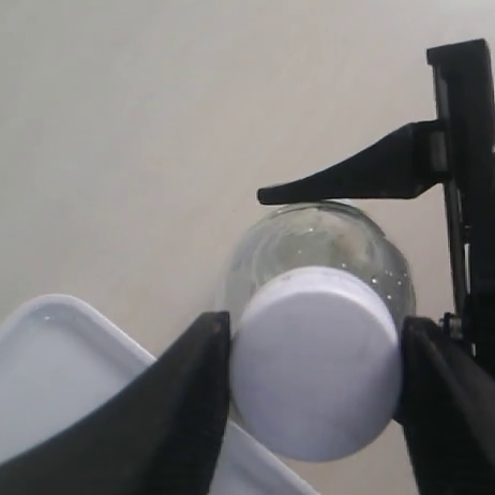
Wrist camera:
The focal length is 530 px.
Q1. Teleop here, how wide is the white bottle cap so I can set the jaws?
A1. About 0.034m, judging by the image.

